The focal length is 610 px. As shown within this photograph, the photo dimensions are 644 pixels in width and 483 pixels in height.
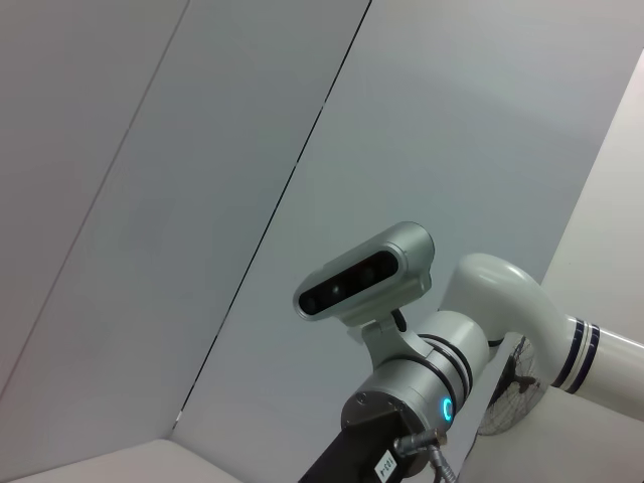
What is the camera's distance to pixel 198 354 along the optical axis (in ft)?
2.975

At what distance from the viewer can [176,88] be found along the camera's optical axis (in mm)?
616

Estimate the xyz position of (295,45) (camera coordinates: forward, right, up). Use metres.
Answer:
(0.802, -0.026, 0.259)

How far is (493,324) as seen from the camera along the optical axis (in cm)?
49.5

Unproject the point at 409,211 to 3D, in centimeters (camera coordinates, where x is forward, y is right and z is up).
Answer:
(88.7, 13.6, 4.7)

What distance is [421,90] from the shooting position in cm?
90.7

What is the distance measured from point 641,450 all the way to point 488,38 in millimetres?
2322

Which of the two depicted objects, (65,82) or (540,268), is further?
(540,268)

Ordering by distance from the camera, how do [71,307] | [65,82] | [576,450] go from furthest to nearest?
1. [576,450]
2. [71,307]
3. [65,82]

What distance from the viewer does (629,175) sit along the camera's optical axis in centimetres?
237.9

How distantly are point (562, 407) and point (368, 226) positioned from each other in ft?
7.085

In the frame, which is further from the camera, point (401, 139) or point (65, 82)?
point (401, 139)

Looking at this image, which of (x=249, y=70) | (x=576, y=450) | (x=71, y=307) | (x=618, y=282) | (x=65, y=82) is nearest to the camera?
(x=65, y=82)

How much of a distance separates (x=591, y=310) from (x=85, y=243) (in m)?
2.140

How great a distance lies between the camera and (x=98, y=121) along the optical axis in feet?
1.754

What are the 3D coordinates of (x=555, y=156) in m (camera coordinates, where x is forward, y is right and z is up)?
(0.843, 0.328, 0.120)

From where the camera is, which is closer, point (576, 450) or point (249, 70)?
point (249, 70)

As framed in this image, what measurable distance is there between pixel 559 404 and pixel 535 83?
2172mm

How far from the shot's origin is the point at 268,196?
90.8cm

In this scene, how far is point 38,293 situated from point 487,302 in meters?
0.388

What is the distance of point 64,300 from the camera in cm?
58.6

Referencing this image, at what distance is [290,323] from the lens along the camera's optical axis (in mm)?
911

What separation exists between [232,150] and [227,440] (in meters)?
0.432
